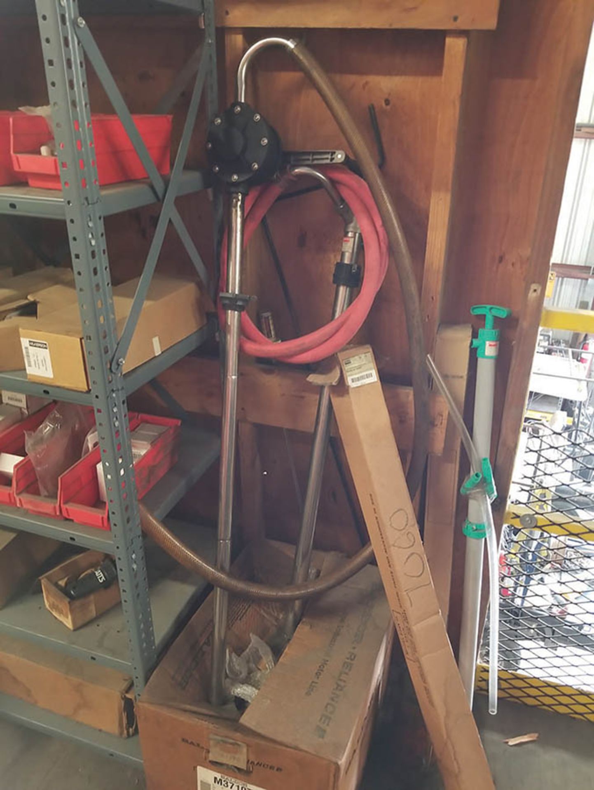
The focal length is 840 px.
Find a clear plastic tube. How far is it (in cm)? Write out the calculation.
Location: (487, 528)
Opposite edges: (430, 357), (494, 714)
Size in the image = √((494 - 430)² + (714 - 357)²) = 363 px
True size ≈ 75.3 cm
Depth = focal length · true size / size in the image = 840 · 75.3 / 363 = 174.2 cm
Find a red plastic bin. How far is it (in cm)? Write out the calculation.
Location: (105, 148)
Opposite edges: (12, 153), (170, 145)
Size in the image = √((170 - 12)² + (153 - 145)²) = 158 px
True size ≈ 26.2 cm
Depth = focal length · true size / size in the image = 840 · 26.2 / 158 = 139.3 cm
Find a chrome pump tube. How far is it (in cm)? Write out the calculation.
Location: (226, 444)
Opposite edges: (218, 701), (238, 192)
Size in the image = √((238 - 218)² + (701 - 192)²) = 509 px
True size ≈ 100.6 cm
Depth = focal length · true size / size in the image = 840 · 100.6 / 509 = 166.0 cm
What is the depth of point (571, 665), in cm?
201.9
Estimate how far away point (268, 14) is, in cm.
155.5
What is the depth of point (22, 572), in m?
1.83
